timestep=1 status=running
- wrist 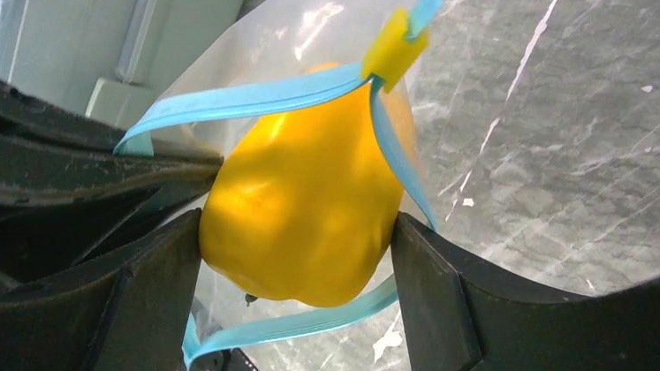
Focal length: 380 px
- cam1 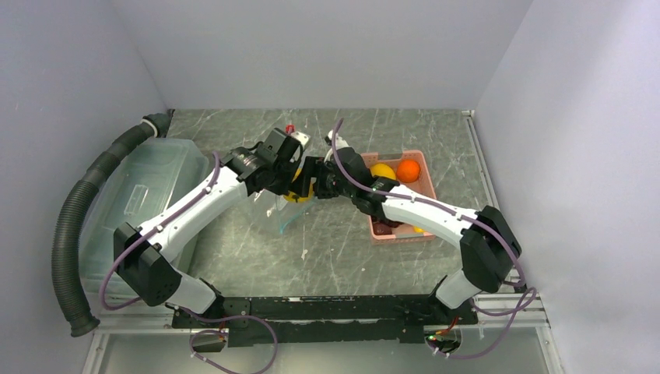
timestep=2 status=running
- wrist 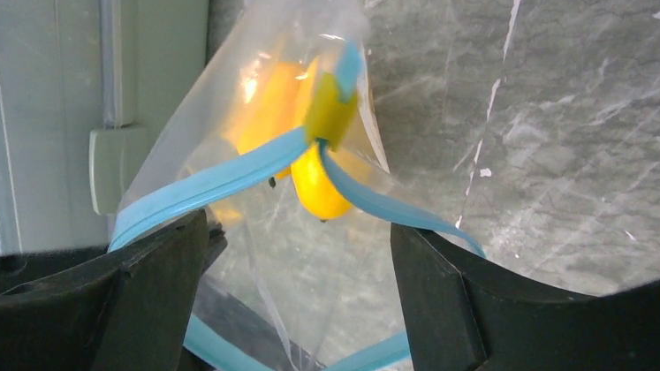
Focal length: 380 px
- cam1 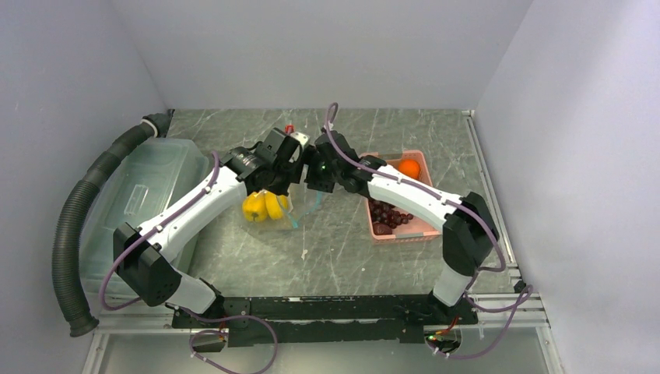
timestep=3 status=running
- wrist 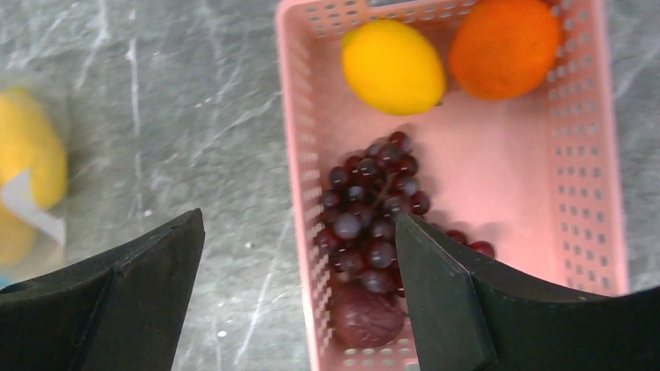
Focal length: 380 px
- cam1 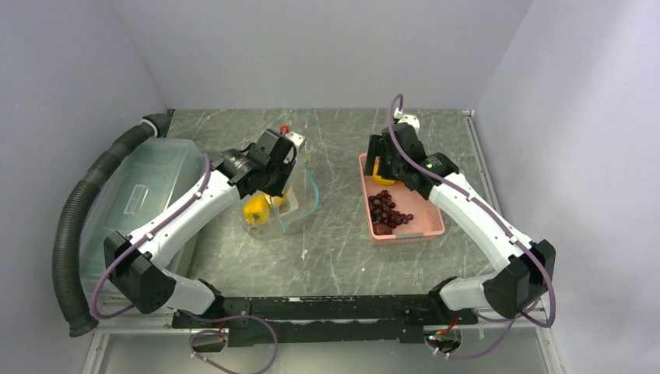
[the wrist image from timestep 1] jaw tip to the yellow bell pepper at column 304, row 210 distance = 25 millimeters
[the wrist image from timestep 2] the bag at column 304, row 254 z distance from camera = 396 millimeters
